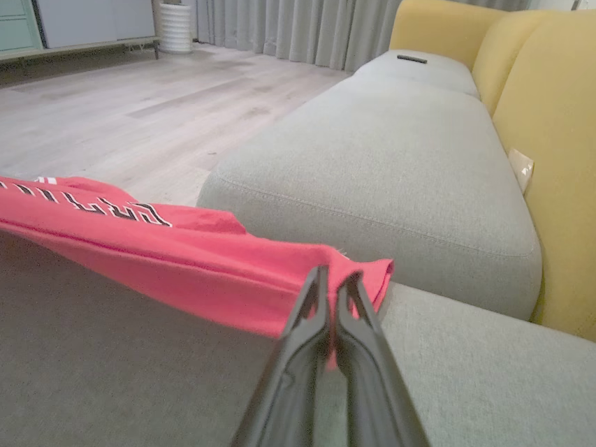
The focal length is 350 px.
<question>Please report the distance between the lens and the spot at x=573, y=384.
Options: 4.5 inches | 9.3 inches</question>
<answer>9.3 inches</answer>
<question>What is the depth value of the spot at x=11, y=53?
Options: 74.8 inches | 133.6 inches | 41.8 inches | 238.7 inches</question>
<answer>74.8 inches</answer>
<question>Distance, the spot at x=11, y=53 to the spot at x=59, y=293?
Options: 166.0 inches | 89.9 inches</question>
<answer>89.9 inches</answer>
<question>quick check: the spot at x=12, y=214 or the spot at x=242, y=68 closer to cam?
Options: the spot at x=242, y=68 | the spot at x=12, y=214</question>
<answer>the spot at x=12, y=214</answer>
<question>Could you estimate how far the spot at x=59, y=293 is from the camera?
Options: 2.2 inches | 10.4 inches | 4.8 inches</question>
<answer>10.4 inches</answer>
<question>Which is nearer in depth, the spot at x=427, y=243 or the spot at x=339, y=144?
Options: the spot at x=427, y=243 | the spot at x=339, y=144</question>
<answer>the spot at x=427, y=243</answer>
<question>Please compute the straight-line distance between the spot at x=12, y=214 and the spot at x=427, y=243.
Options: 8.8 inches | 64.5 inches | 33.3 inches | 17.1 inches</question>
<answer>17.1 inches</answer>
